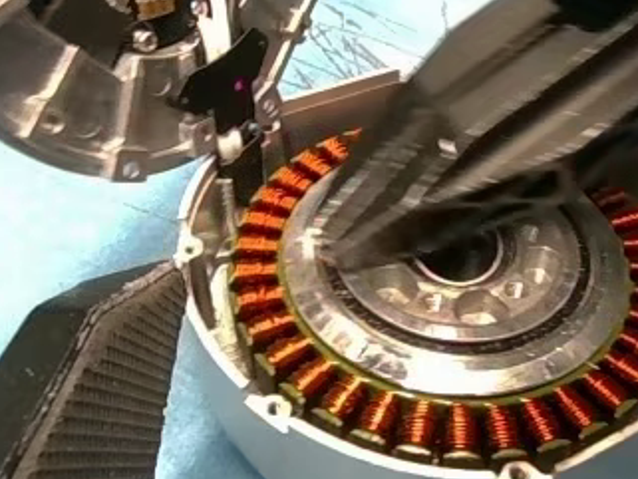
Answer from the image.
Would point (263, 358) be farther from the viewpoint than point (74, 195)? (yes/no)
No.

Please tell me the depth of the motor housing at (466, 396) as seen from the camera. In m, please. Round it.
0.11 m.

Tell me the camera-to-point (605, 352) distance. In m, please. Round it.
0.12 m.

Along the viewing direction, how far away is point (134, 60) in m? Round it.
0.12 m.

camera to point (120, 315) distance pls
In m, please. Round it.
0.08 m.

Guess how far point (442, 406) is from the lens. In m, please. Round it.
0.11 m.

